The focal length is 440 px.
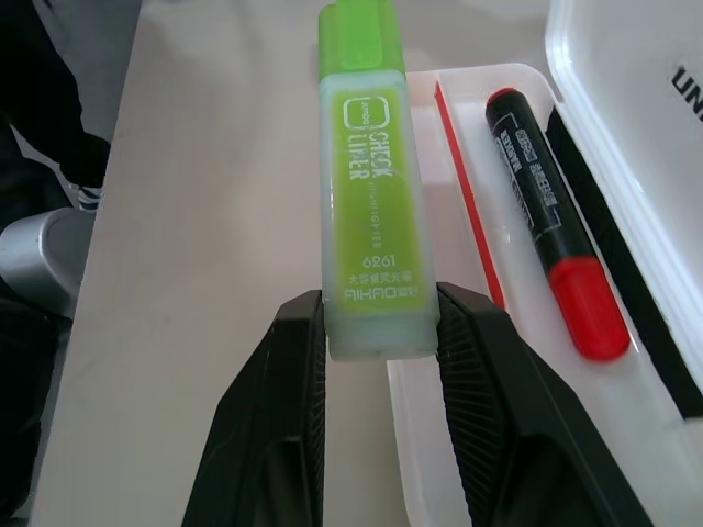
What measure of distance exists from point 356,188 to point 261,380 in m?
0.052

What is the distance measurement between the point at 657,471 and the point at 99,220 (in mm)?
231

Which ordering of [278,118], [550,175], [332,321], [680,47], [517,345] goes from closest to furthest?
[517,345] → [332,321] → [680,47] → [550,175] → [278,118]

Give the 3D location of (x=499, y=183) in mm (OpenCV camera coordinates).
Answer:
(66, -35, 187)

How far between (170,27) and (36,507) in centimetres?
26.8

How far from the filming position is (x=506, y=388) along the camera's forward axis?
0.063 metres

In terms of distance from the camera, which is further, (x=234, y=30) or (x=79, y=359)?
(x=234, y=30)

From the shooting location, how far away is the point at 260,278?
0.575ft

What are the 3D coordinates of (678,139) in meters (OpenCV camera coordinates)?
(0.108, -0.041, 0.139)

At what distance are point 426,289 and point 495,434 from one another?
3.5cm

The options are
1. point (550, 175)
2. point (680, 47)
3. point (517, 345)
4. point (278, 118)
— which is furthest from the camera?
point (278, 118)

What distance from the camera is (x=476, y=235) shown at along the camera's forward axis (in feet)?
0.575

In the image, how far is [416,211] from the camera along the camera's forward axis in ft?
0.321

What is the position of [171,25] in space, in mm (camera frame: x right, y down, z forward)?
(-113, -155, 275)

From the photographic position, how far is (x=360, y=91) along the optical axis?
0.114 m

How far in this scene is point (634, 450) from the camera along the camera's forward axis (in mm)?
130

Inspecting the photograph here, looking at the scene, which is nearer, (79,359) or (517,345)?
(517,345)

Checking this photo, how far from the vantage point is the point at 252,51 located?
0.254m

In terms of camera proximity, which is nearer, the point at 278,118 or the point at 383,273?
the point at 383,273

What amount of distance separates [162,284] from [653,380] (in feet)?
0.599

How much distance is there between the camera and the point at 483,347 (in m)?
0.069

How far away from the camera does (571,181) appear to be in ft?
0.602

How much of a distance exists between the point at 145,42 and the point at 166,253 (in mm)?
167
